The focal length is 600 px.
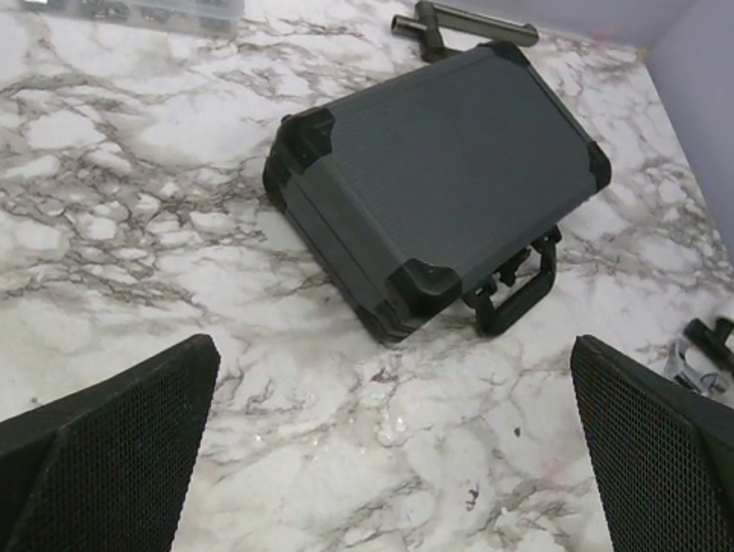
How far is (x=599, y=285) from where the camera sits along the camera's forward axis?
70.3 centimetres

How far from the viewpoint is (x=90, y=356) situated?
470 mm

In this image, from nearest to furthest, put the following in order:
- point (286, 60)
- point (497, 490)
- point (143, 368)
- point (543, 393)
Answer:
point (143, 368) → point (497, 490) → point (543, 393) → point (286, 60)

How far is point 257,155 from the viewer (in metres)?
0.599

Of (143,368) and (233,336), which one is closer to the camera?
(143,368)

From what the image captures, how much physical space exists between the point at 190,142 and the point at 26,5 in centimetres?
19.2

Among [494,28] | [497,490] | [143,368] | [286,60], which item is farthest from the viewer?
[494,28]

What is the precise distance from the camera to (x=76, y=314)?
47.9 cm

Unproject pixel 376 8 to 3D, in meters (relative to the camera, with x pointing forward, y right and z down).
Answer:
(0.757, 0.012, -0.341)

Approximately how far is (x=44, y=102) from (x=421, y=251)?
0.355m

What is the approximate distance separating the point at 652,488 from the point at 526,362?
1.754 feet

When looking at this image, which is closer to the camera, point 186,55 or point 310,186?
point 310,186

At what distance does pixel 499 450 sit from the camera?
1.844 ft

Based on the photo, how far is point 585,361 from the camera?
0.136 metres

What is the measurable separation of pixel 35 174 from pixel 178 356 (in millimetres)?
456

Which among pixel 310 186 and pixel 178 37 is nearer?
pixel 310 186

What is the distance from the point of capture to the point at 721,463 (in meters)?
0.074

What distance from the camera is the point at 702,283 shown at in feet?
2.557

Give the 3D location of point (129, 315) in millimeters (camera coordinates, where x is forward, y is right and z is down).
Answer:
(493, -188, 32)

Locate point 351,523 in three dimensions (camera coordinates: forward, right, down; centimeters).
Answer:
(48.7, -1.2, 20.1)

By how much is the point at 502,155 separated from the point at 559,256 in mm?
176

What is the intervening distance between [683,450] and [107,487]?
0.092m

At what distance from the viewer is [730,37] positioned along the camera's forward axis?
855 millimetres
